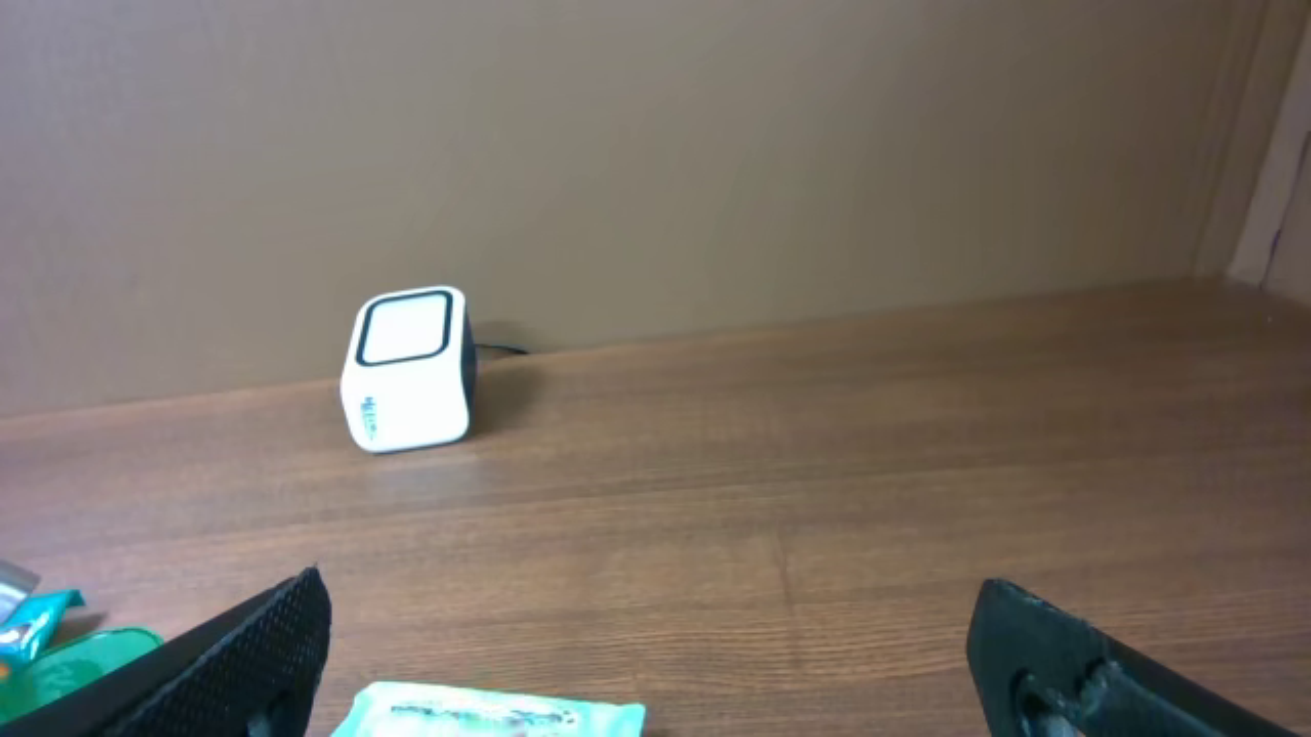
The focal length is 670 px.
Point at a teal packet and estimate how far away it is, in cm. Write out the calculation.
Pixel: (398, 707)
Endpoints: (351, 709), (644, 709)
Span in the image = 644 − 351 = 293 px
True span ≈ 12.2 cm
Distance = focal length × true span / span in the image = 670 × 12.2 / 293 = 27.9 cm
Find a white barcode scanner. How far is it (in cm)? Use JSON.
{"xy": [412, 357], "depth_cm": 49.5}
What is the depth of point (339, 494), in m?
0.46
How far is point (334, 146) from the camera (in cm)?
55.0
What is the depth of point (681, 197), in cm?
57.8
